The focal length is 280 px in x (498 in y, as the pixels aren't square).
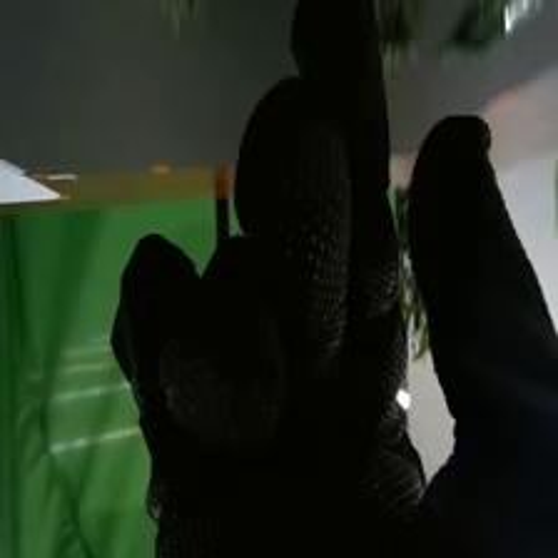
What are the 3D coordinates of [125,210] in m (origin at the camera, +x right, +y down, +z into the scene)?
(-0.649, -0.156, 1.165)

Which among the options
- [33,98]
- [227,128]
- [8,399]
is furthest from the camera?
[8,399]

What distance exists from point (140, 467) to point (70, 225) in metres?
0.627

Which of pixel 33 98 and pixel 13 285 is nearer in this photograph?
pixel 33 98

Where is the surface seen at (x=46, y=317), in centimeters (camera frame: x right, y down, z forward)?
(-93.1, 9.0, 110.1)

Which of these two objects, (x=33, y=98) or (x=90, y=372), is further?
(x=90, y=372)

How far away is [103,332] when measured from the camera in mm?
1155

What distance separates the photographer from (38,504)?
1.082 meters

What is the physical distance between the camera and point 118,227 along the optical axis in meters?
1.160

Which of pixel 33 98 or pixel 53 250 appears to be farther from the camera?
pixel 53 250

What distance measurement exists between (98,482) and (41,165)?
1.177m

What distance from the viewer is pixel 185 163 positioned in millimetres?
283

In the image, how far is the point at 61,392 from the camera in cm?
111.0

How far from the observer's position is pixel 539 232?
207.1cm

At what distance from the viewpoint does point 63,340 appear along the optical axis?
1.116 metres

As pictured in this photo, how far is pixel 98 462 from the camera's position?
1.147 meters

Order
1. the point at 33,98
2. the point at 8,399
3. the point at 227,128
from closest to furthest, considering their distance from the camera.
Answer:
the point at 33,98 → the point at 227,128 → the point at 8,399

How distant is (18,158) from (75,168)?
0.127 ft

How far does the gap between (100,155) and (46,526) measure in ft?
4.230

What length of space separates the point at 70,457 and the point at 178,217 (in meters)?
0.685

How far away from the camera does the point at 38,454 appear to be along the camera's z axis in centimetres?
108.3

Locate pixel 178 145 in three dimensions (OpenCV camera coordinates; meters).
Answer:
(-0.092, -0.066, 0.250)

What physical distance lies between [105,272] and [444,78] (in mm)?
1274
